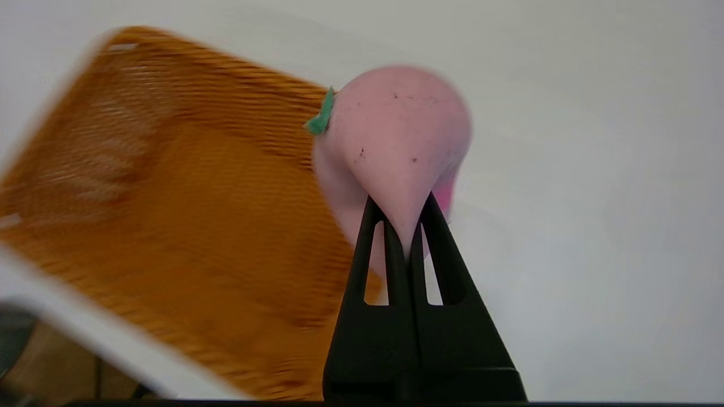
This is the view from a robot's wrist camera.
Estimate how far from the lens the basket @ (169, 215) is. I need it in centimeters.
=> 36 cm
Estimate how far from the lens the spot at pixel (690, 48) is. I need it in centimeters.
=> 34 cm
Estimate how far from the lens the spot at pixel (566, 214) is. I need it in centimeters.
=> 31 cm
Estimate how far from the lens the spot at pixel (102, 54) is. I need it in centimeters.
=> 31 cm
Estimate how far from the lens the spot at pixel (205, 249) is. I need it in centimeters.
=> 34 cm
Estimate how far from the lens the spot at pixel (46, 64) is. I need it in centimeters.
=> 46 cm
